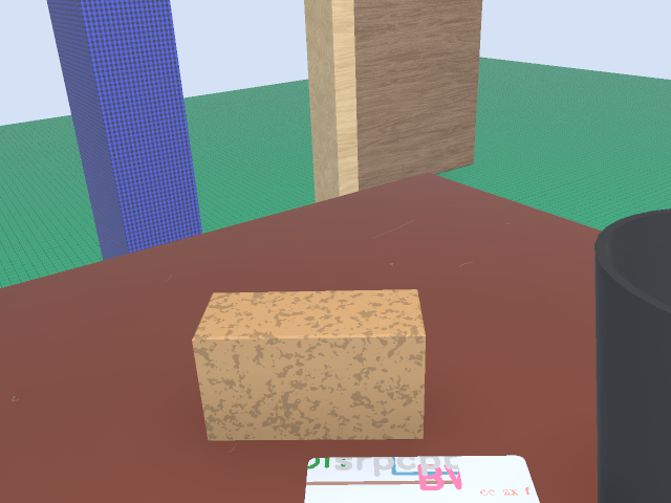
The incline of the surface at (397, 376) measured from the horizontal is 90°.
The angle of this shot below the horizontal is 25°.
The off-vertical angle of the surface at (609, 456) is 8°.
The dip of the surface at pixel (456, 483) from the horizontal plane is 0°.
